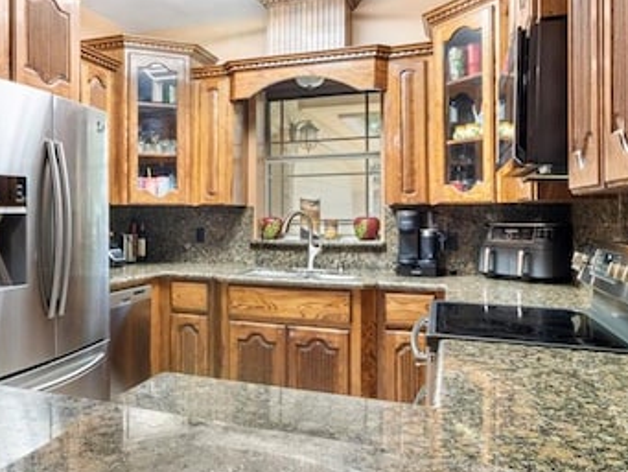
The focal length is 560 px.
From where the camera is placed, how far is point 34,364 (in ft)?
6.38

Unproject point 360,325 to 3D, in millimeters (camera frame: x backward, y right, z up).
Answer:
(-3037, 217, -459)

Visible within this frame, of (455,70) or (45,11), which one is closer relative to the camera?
(45,11)

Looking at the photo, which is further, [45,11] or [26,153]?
[45,11]

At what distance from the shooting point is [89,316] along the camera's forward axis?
2.28m

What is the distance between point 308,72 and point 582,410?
2.56 meters

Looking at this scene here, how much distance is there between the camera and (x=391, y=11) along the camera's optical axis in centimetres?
348

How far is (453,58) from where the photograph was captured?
3051 millimetres

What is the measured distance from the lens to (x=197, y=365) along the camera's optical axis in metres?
3.23

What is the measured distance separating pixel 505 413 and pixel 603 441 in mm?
159

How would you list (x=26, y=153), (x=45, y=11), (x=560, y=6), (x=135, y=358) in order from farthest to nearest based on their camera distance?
(x=135, y=358) → (x=45, y=11) → (x=26, y=153) → (x=560, y=6)

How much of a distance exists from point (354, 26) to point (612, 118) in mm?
2697

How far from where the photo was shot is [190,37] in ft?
12.5

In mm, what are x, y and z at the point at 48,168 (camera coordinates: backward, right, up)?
(-1986, -1021, 257)

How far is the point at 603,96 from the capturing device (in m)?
1.15

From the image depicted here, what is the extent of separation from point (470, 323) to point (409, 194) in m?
1.43

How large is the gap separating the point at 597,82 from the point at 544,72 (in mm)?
364

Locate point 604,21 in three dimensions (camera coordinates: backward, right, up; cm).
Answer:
(-112, 53, 40)

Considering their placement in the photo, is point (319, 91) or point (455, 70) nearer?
point (455, 70)

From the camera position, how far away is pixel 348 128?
3.68 metres

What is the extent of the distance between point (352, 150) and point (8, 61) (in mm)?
2206

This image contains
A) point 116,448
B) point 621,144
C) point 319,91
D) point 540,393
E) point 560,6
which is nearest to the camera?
point 116,448

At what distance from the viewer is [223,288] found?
319 centimetres
